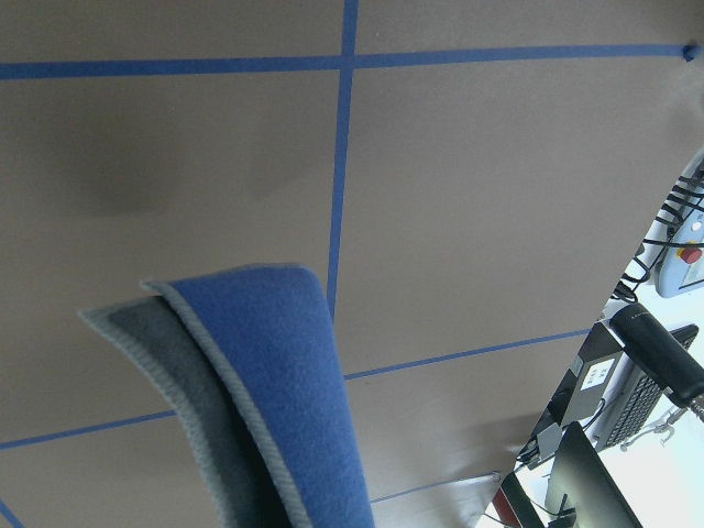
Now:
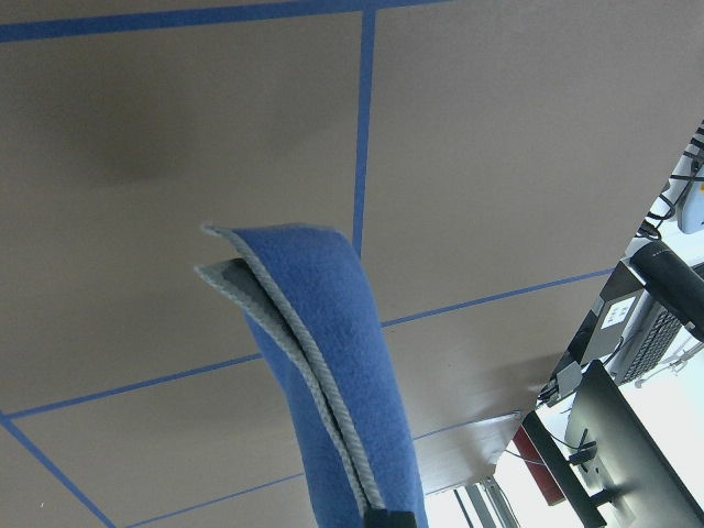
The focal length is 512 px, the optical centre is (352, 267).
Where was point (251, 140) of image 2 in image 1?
[228, 184]
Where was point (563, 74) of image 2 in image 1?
[534, 138]
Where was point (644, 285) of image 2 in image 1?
[623, 347]
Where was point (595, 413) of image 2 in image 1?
[574, 477]
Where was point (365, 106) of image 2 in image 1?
[341, 158]
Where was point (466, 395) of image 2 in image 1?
[443, 453]
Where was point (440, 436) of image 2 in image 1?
[415, 495]
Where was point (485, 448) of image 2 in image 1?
[463, 510]
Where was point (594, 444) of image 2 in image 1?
[573, 511]
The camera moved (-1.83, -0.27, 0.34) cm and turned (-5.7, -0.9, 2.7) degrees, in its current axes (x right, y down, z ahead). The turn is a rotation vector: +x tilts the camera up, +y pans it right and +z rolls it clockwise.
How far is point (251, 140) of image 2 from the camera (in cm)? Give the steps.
Same point in image 1: (228, 184)
Lens distortion: small
Without the rotation = (228, 184) rotated by (5.7, 0.9, -2.7) degrees = (229, 137)
Disparity in x = 229 - 251 = -22 px
Pixels from centre = 229 - 352 = -123 px
Depth = (focal length * move right - pixels from centre * move ahead) / disparity = (512 * (-1.83) - (-123) * 0.34) / (-22) = (-936.96 - (-41.82)) / (-22) = -895.14 / (-22) = 40.7 cm
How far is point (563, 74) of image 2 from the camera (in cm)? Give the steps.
Same point in image 1: (534, 138)
Lens distortion: small
Without the rotation = (534, 138) rotated by (5.7, 0.9, -2.7) degrees = (541, 72)
Disparity in x = 541 - 563 = -22 px
Pixels from centre = 541 - 352 = 189 px
Depth = (focal length * move right - pixels from centre * move ahead) / disparity = (512 * (-1.83) - 189 * 0.34) / (-22) = (-936.96 - 64.26) / (-22) = -1001.22 / (-22) = 45.5 cm
